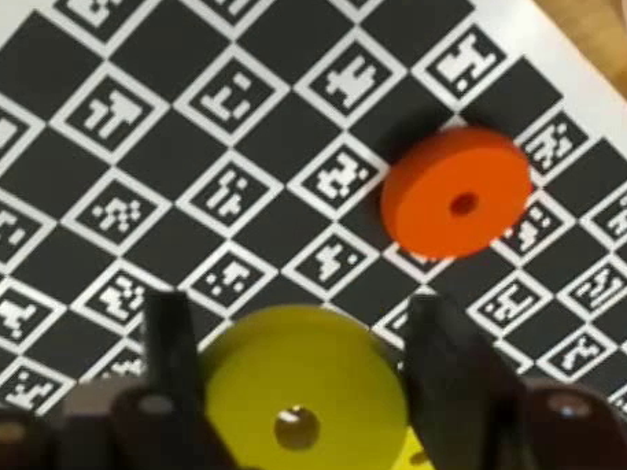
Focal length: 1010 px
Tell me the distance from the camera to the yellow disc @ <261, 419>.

16.0 cm

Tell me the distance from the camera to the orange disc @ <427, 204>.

25.6 cm

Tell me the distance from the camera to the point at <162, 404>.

12.5 cm

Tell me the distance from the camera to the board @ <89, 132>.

22.0 cm

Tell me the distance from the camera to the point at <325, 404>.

16.2 cm

